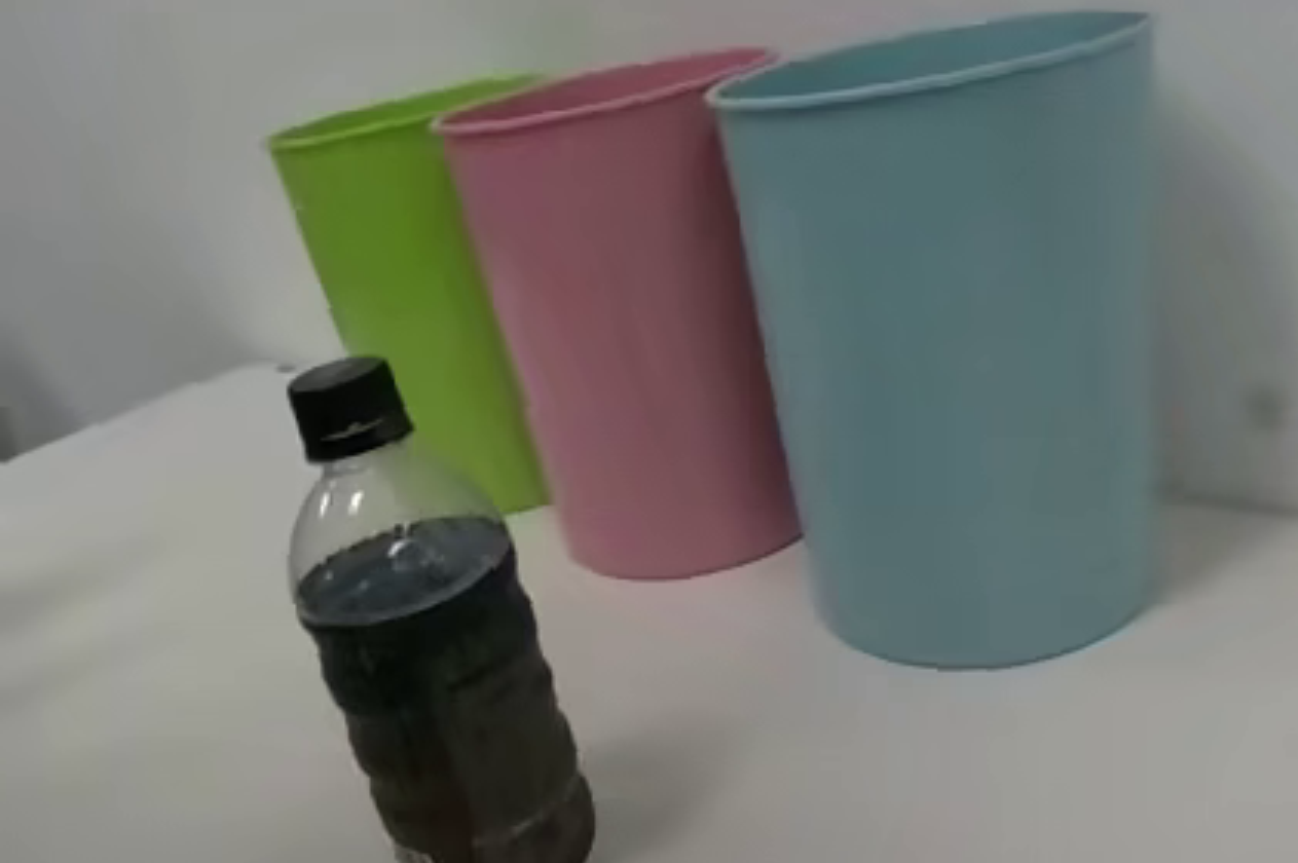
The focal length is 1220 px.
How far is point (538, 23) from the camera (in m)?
0.688
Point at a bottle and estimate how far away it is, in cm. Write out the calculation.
Position in the image: (430, 642)
Opposite edges: (323, 677), (526, 595)
Apparent span = √((526 - 323)² + (677 - 595)²) = 219 px
True span ≈ 6.5 cm
Distance from the camera = focal length × true span / apparent span = 1220 × 6.5 / 219 = 36.2 cm
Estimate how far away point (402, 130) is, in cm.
59.6
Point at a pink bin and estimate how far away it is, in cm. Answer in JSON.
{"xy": [608, 245], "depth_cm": 51.4}
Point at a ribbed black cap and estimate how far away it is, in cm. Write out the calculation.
Position in the image: (340, 408)
Opposite edges: (296, 424), (396, 390)
Apparent span = √((396 - 296)² + (424 - 390)²) = 106 px
True span ≈ 2.9 cm
Distance from the camera = focal length × true span / apparent span = 1220 × 2.9 / 106 = 33.4 cm
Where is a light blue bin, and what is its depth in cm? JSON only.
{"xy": [954, 300], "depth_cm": 40.7}
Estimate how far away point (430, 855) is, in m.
0.391
